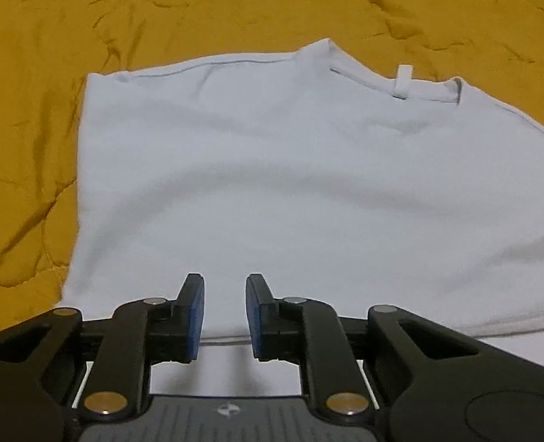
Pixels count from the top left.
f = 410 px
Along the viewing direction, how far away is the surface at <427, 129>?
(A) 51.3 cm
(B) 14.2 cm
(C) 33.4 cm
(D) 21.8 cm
(C)
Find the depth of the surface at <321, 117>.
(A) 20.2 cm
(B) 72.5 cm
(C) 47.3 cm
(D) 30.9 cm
(D)
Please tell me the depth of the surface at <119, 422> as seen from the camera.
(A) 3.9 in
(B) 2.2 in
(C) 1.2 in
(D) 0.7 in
(B)
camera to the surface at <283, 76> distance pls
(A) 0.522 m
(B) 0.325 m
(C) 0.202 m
(B)
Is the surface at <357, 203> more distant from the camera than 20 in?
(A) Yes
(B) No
(B)
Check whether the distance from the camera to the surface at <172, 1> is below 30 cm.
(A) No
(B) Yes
(A)
